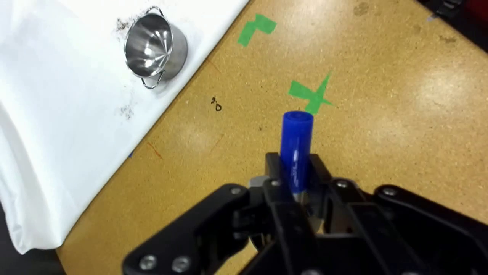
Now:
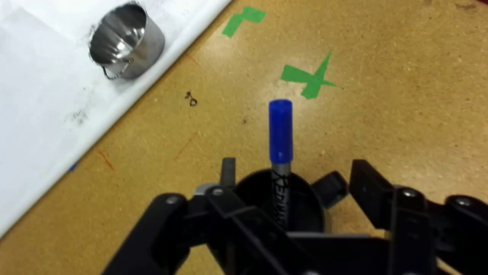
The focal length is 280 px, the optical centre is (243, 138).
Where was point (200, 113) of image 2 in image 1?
[225, 117]
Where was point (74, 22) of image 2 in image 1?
[101, 16]
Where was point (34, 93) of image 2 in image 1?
[83, 86]
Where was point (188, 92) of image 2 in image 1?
[213, 97]
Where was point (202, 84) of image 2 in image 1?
[224, 92]
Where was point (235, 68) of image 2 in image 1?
[250, 80]
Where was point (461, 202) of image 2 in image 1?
on the gripper
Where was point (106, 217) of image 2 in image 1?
[163, 193]
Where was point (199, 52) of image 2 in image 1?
[219, 59]
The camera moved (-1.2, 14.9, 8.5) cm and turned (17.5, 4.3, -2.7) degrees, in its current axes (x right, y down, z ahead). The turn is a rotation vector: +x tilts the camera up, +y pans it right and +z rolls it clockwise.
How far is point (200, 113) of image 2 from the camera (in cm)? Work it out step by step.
In image 1: (225, 117)
Lens distortion: small
Corrected for the turn = (225, 117) rotated by (-17.5, -4.3, 2.7) degrees = (202, 203)
Shift in y = 203 - 113 = 90 px
Pixels from centre = 203 - 138 = 65 px
Depth = (focal length × move down - pixels from centre × move ahead) / shift = (280 × 14.9 - 65 × 8.5) / 90 = (4172 - 552.5) / 90 = 3619.5 / 90 = 40.2 cm
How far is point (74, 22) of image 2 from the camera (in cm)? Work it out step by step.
In image 1: (101, 16)
Lens distortion: small
Corrected for the turn = (101, 16) rotated by (-17.5, -4.3, 2.7) degrees = (91, 99)
Shift in y = 99 - 22 = 77 px
Pixels from centre = 99 - 138 = -39 px
Depth = (focal length × move down - pixels from centre × move ahead) / shift = (280 × 14.9 - (-39) × 8.5) / 77 = (4172 - (-331.5)) / 77 = 4503.5 / 77 = 58.5 cm
